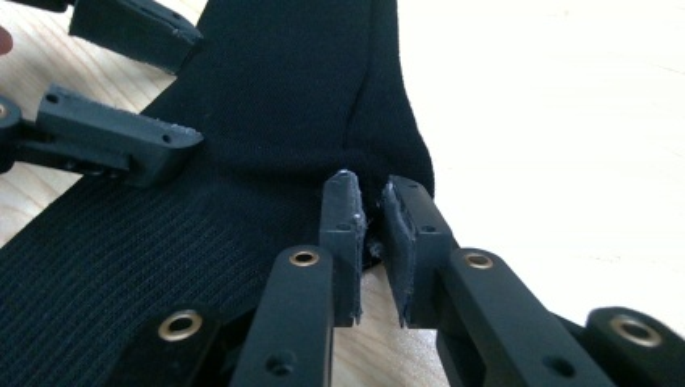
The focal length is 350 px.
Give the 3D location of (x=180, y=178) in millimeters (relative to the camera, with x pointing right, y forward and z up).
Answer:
(-48, 105, 4)

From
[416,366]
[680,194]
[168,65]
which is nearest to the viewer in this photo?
[416,366]

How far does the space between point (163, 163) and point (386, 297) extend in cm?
7.3

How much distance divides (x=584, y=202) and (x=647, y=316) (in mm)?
72

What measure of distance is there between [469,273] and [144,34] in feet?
0.464

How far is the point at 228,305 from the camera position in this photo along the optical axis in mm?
87

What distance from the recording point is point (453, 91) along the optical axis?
0.141 metres

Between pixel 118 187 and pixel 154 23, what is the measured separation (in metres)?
0.068

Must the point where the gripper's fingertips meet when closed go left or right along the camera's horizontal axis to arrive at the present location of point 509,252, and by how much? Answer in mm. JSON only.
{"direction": "right", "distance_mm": 44}

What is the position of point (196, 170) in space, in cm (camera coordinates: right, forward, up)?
(-4.4, 10.6, 0.7)

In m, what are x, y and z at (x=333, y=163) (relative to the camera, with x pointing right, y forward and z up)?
(-0.002, 0.106, 0.009)

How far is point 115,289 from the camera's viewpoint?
89 millimetres

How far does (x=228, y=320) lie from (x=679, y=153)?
160mm

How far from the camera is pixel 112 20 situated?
0.414 feet

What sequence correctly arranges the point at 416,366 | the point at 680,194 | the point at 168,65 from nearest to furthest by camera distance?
the point at 416,366 → the point at 680,194 → the point at 168,65

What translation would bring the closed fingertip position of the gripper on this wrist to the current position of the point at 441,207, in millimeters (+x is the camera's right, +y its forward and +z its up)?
(25, 5, 2)

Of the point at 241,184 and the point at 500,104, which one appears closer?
the point at 241,184

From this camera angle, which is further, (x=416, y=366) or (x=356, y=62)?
(x=356, y=62)

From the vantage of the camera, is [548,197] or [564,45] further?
[564,45]

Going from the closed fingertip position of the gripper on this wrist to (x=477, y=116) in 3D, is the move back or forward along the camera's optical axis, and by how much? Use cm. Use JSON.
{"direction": "forward", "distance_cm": 2.3}

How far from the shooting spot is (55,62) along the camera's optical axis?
153 millimetres

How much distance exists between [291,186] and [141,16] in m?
0.089

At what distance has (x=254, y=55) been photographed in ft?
0.462

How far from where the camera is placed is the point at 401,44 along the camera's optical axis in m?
0.154

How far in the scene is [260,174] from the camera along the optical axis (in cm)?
10.5

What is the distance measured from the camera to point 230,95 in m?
0.127

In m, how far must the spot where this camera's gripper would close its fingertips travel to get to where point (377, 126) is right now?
0.029
